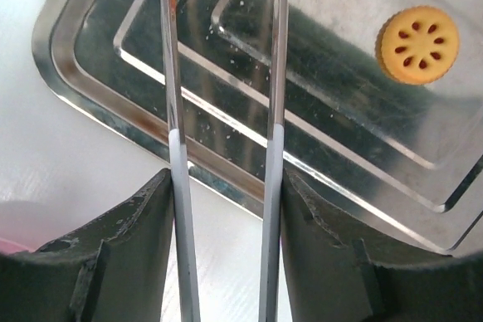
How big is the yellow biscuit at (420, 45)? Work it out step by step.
Actual span ~ 4.7 cm
Endpoints: (376, 45), (459, 45)
Span in the image = 459 - 376 = 83 px
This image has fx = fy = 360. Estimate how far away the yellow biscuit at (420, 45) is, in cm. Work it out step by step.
Depth = focal length * actual span / span in the image = 360 * 4.7 / 83 = 20.4 cm
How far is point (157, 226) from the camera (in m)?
0.106
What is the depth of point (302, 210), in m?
0.101
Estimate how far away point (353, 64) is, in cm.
22.2
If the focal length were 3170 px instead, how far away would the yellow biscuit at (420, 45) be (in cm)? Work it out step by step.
Depth = focal length * actual span / span in the image = 3170 * 4.7 / 83 = 179.5 cm
